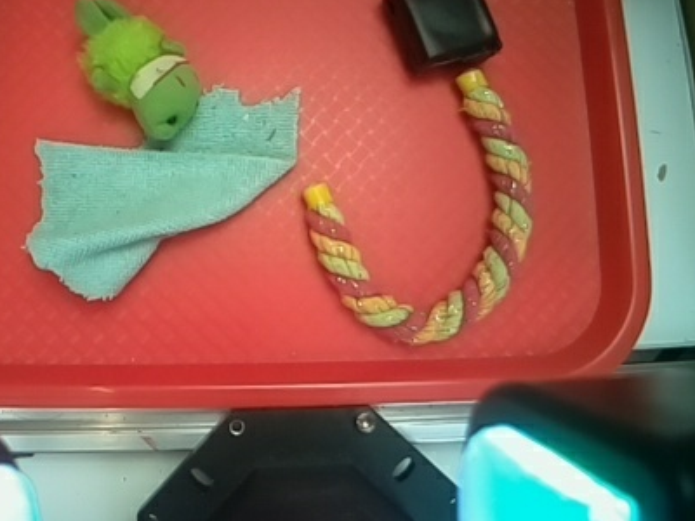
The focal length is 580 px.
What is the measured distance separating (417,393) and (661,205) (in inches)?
6.88

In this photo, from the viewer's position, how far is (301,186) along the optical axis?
0.286 metres

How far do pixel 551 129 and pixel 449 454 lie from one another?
175 mm

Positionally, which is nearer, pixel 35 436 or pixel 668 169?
pixel 35 436

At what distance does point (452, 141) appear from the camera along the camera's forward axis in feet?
0.990

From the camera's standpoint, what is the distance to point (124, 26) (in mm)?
246

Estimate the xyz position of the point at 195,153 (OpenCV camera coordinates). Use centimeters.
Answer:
(-7.2, -5.1, 26.7)

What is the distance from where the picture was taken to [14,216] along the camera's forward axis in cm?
26.0

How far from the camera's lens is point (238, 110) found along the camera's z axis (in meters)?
0.277

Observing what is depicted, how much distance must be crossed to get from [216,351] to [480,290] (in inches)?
5.19

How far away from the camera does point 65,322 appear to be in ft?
0.864

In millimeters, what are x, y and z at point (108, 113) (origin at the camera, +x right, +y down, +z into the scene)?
(-118, -73, 270)

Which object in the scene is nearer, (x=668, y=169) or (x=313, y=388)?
(x=313, y=388)

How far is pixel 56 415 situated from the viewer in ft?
0.865

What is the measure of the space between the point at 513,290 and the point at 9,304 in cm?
25.2

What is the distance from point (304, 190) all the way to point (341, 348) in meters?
0.080

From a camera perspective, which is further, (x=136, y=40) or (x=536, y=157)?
(x=536, y=157)

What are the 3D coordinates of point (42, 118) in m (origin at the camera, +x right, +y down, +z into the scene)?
(-0.151, -0.071, 0.264)

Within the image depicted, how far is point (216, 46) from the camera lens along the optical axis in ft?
0.923

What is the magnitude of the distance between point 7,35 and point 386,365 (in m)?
0.254

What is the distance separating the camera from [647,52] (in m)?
0.333
